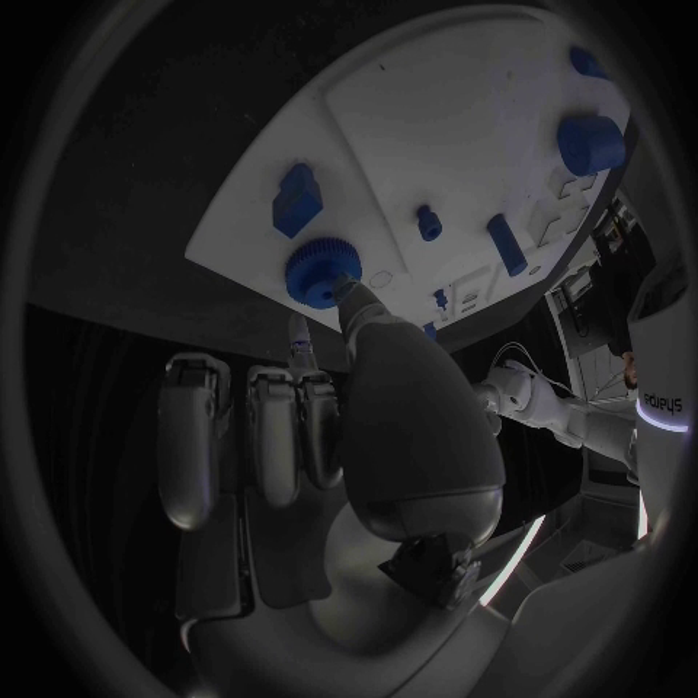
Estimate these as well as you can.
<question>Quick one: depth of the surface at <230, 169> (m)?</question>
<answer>The depth is 0.074 metres.</answer>
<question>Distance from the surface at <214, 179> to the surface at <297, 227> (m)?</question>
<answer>It's about 0.054 metres.</answer>
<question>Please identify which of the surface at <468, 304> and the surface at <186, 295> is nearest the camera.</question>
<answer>The surface at <186, 295> is closer to the camera.</answer>
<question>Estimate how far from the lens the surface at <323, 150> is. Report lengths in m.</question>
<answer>0.075 metres.</answer>
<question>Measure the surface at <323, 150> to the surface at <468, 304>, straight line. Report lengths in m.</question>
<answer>Best guess: 0.283 metres.</answer>
